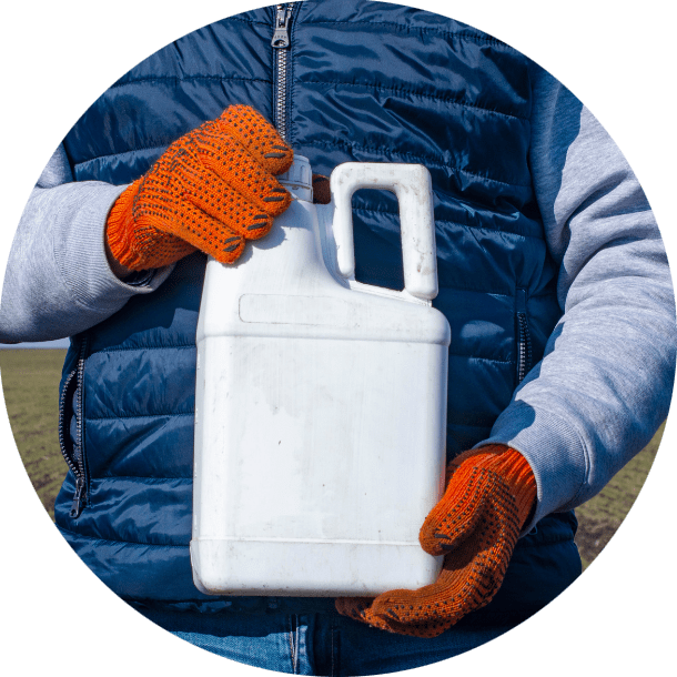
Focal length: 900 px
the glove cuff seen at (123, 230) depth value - 68 centimetres
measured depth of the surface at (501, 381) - 74 centimetres
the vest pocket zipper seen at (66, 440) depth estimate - 77 centimetres
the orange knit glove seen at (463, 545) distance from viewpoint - 65 centimetres
